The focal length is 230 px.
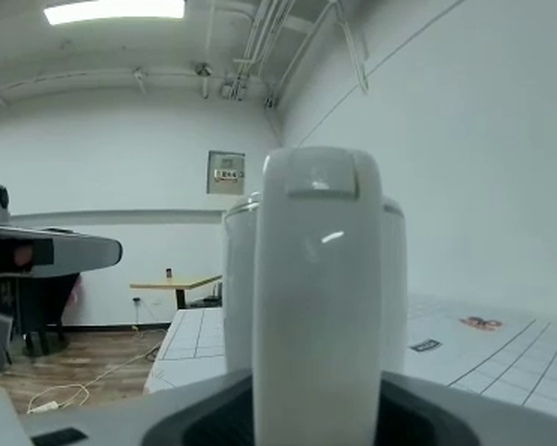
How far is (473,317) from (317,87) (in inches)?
83.95

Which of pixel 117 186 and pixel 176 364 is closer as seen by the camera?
pixel 176 364

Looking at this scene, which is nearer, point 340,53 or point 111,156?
point 340,53

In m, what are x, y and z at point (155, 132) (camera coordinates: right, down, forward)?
(-1.467, -1.090, 2.574)

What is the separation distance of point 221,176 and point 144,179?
88.6 cm

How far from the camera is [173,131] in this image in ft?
8.659

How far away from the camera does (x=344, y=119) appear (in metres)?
1.560

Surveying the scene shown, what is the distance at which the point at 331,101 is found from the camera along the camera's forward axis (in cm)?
174.4

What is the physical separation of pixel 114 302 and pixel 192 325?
248.5 centimetres

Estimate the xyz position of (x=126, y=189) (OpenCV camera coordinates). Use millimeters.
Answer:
(-1732, -415, 2443)

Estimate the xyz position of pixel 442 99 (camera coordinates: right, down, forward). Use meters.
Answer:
(0.690, -0.575, 0.808)

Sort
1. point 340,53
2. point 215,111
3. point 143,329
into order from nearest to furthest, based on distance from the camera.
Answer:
point 340,53
point 143,329
point 215,111

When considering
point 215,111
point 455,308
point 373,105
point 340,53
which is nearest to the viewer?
point 455,308

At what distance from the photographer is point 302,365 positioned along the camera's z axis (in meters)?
0.061

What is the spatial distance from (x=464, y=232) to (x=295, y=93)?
2.405 metres

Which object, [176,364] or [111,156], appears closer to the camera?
[176,364]

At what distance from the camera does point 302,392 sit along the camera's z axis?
0.059 metres

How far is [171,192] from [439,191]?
260.0cm

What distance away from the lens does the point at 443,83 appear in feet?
2.594

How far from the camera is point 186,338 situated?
1.683 feet

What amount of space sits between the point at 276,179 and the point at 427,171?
108.3 centimetres

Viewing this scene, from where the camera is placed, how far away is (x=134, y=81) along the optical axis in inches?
96.10

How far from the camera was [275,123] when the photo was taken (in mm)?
3007
